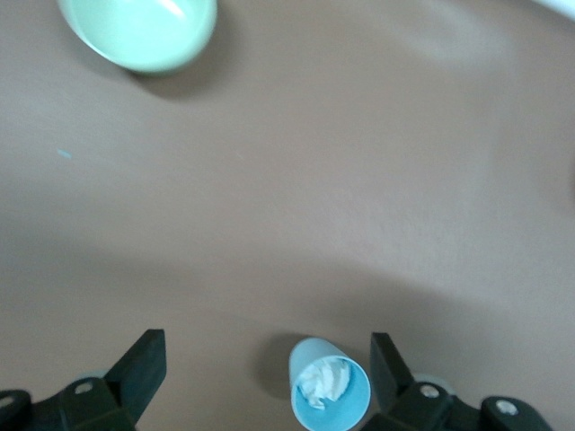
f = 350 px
From where the picture was taken, pixel x=225, y=48 is about 15 in away.
From where the picture was taken, pixel x=482, y=41 is about 17 in away.
From where the picture was taken, pixel x=149, y=177 is about 15 in away.
From where the picture was taken, pixel x=7, y=221 is about 14 in away.
From where the picture was taken, pixel x=428, y=172 is about 17 in away.
From where the picture was taken, pixel x=25, y=181 is about 14 in away.
